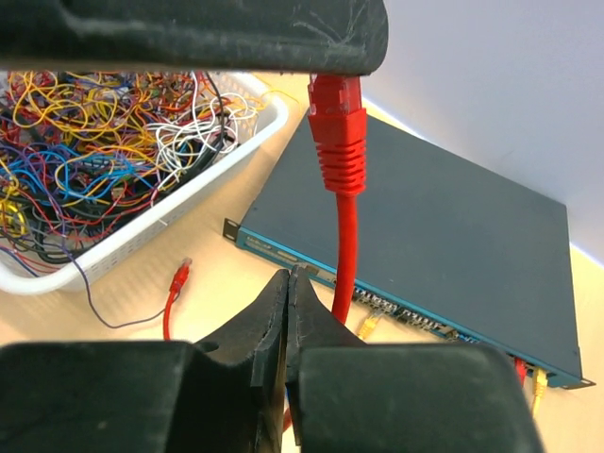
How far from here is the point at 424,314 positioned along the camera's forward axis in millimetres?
428

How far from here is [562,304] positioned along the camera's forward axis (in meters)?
0.480

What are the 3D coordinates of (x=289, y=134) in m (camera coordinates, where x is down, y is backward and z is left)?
(-0.146, -0.577, 0.023)

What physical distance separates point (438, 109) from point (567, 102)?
0.176 metres

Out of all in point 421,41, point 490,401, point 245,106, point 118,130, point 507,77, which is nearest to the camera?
point 490,401

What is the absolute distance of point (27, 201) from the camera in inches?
13.57

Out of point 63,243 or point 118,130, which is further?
point 118,130

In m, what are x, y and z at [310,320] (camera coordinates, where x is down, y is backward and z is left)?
(0.022, -0.091, -0.002)

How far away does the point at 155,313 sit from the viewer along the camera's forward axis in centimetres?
39.5

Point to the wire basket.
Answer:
(179, 209)

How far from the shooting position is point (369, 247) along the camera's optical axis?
0.453 meters

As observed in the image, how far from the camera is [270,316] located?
3.81 inches

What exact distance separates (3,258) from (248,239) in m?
0.226

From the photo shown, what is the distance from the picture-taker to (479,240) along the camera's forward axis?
0.502 m

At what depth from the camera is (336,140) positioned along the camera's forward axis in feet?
0.324

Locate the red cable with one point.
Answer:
[347,245]

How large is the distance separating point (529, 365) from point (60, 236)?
0.534 m

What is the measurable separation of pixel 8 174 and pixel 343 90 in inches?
14.65
